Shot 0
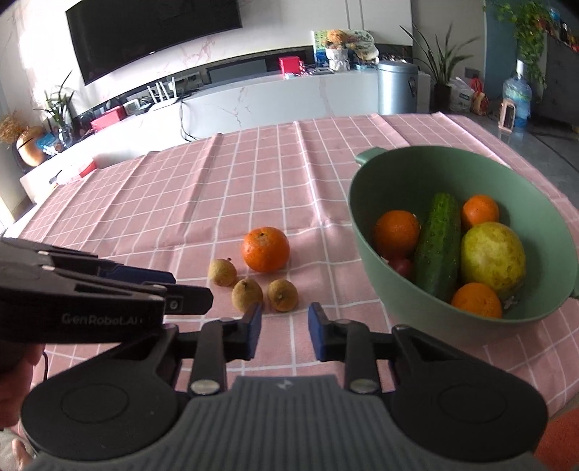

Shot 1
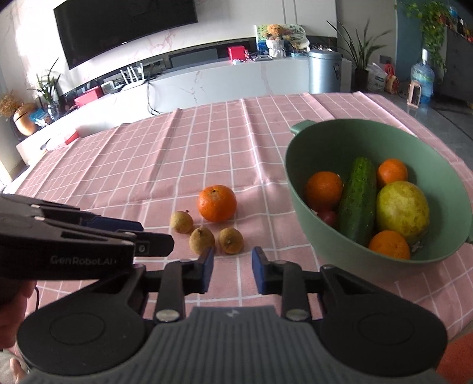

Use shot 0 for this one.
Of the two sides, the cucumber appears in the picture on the right.
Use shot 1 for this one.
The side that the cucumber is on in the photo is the right.
